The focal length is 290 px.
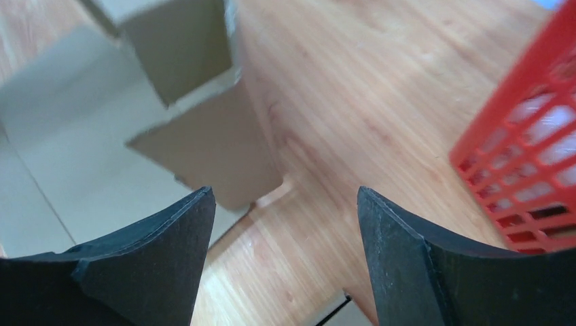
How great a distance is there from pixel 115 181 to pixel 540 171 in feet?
1.288

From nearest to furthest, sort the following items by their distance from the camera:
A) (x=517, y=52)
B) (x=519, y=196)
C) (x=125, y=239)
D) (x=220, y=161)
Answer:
1. (x=125, y=239)
2. (x=220, y=161)
3. (x=519, y=196)
4. (x=517, y=52)

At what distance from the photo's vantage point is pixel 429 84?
33.4 cm

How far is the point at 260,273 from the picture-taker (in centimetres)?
28.9

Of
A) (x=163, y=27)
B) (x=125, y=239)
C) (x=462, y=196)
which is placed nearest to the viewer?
(x=125, y=239)

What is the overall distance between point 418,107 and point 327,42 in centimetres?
13.9

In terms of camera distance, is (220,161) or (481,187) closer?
(220,161)

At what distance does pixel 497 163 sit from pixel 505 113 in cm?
5.3

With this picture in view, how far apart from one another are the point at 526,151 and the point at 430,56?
198 millimetres

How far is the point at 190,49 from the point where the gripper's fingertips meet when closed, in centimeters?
9.9

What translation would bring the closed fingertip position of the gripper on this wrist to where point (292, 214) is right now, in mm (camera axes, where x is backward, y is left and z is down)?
(-155, -14, 38)

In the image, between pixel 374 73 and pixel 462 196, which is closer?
pixel 462 196

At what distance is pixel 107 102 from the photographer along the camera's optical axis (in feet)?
1.226

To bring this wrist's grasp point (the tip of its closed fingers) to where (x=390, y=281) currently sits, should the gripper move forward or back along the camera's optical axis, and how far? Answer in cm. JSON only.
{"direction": "back", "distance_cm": 4.8}

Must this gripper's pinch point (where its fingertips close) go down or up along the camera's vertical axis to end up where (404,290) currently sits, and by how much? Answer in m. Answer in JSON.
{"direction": "down", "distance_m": 0.022}

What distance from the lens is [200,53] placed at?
175 mm

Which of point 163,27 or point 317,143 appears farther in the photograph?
point 317,143

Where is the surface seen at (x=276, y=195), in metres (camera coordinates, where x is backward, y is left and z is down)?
(-0.312, 0.010, 0.036)

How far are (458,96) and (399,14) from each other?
13.2 centimetres

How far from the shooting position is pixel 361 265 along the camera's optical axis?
282 mm

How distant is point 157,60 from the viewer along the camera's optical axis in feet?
0.535

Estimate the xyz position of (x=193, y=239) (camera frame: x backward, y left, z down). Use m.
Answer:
(-0.119, 0.038, 0.032)

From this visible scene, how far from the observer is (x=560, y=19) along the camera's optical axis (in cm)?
13.3

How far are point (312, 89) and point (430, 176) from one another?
163 mm

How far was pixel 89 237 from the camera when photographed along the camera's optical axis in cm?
31.9

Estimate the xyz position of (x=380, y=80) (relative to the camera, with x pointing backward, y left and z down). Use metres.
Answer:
(-0.342, -0.113, -0.095)

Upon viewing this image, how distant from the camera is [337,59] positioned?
0.358m
